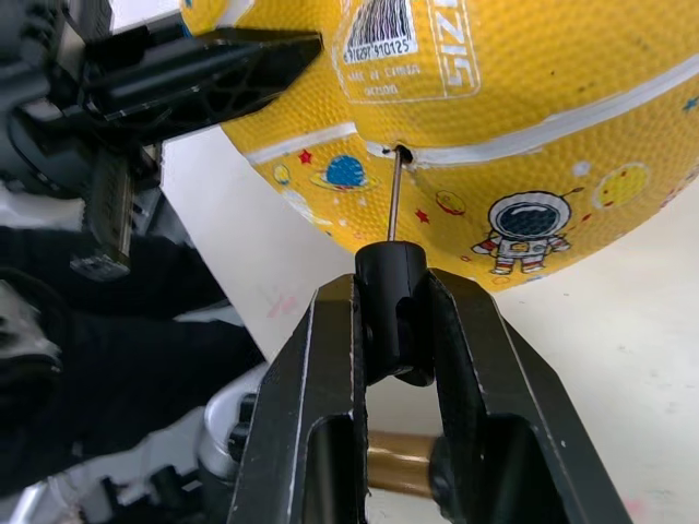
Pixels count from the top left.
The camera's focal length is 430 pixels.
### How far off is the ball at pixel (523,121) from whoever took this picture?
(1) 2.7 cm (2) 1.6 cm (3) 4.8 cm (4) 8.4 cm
(4) 8.4 cm

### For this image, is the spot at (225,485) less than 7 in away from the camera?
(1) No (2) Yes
(1) No

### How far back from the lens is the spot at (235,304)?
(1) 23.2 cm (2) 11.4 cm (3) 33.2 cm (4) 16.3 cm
(3) 33.2 cm

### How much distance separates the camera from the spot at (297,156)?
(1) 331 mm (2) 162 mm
(2) 162 mm

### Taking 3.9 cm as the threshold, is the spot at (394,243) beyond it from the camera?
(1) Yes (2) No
(1) Yes

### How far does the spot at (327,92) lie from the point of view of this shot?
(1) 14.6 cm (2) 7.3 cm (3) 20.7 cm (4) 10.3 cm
(1) 14.6 cm

